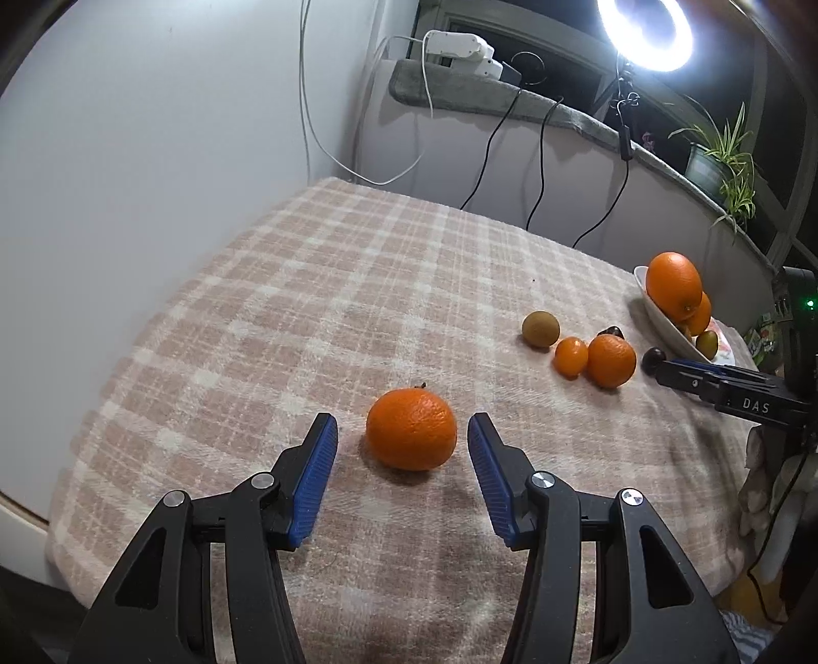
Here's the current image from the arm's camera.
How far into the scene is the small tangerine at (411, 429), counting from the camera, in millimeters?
About 113 millimeters.
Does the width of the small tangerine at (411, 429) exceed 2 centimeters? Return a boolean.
True
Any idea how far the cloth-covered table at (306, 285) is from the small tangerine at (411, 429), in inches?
It's about 5.4 inches.
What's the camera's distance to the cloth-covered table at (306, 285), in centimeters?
About 20.7 centimeters from the camera.
